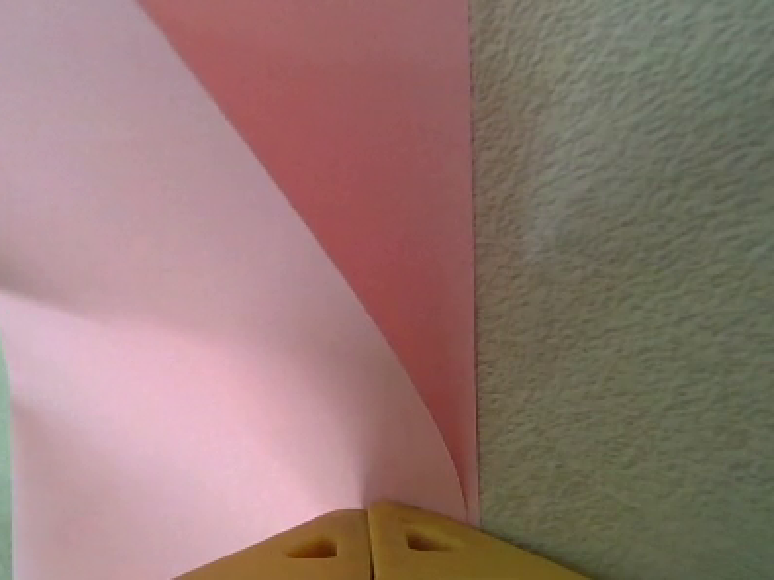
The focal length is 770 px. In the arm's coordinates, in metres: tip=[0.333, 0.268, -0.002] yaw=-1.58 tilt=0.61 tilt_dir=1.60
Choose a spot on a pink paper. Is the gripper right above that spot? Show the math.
Pink paper: pixel (210, 392)
Where the gripper would land: (383, 540)
Offset right in the picture ≈ -0.027 m
Offset up in the picture ≈ 0.011 m
Picture right, in the arm's axes = (cos(yaw), sin(yaw)) = (cos(-1.58), sin(-1.58)) = (-0.009, -1.000)
Picture up, in the arm's axes = (-sin(yaw), cos(yaw)) = (1.000, -0.009)
Move = offset right * picture right + offset up * picture up = -0.027 * (-0.009, -1.000) + 0.011 * (1.000, -0.009) = (0.011, 0.027) m
Goal = tip + move = (0.333, 0.268) + (0.011, 0.027) = (0.344, 0.295) m
Length of the move = sqrt(0.011^2 + 0.027^2) = 0.029 m
Lined up (within 0.02 m)? 0.029 >= 0.02, so no
